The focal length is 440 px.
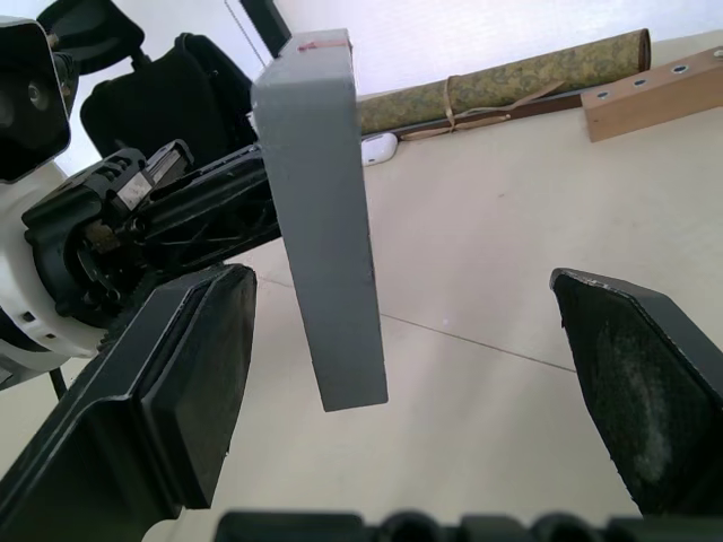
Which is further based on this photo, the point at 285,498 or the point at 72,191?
the point at 285,498

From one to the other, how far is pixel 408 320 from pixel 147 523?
27.8 cm

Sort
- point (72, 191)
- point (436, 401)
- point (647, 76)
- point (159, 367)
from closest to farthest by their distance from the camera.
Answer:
point (159, 367), point (72, 191), point (436, 401), point (647, 76)

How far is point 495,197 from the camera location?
0.388 m

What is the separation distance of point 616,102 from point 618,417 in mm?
370

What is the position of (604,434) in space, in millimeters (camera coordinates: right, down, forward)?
(43, 30, 79)

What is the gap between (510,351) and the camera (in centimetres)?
27.5

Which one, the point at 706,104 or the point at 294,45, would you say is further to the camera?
the point at 706,104

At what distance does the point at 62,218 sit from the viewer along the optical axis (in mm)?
129

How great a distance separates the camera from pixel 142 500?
0.063 metres

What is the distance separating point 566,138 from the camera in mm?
401

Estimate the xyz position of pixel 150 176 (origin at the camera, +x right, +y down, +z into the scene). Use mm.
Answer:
(-74, -32, 154)

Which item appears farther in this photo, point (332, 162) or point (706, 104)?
point (706, 104)

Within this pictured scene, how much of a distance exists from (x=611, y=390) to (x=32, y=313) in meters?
0.149

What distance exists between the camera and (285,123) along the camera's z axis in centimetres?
6.9

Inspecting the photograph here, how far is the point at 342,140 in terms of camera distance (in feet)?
0.231

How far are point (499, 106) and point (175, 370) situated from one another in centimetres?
49.7

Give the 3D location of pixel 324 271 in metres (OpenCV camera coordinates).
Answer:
(-0.007, 0.001, 0.079)

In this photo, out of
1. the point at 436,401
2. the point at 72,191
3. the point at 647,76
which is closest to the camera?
the point at 72,191

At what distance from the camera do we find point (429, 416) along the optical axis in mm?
269

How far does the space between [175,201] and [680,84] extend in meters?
0.391

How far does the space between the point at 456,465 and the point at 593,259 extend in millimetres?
159

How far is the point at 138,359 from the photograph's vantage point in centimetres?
6.1
